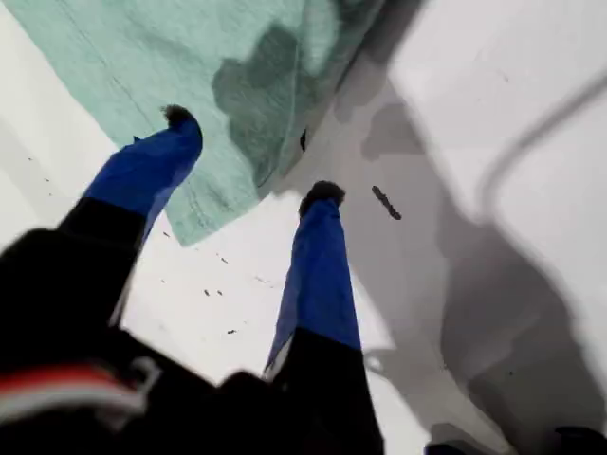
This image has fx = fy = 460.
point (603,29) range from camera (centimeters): 10
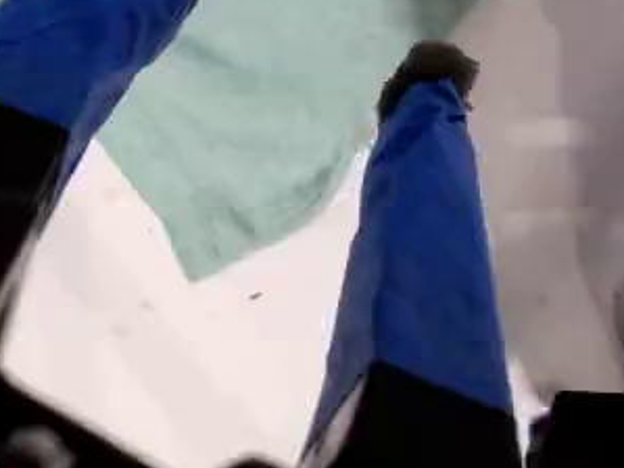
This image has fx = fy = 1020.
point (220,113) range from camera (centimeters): 30
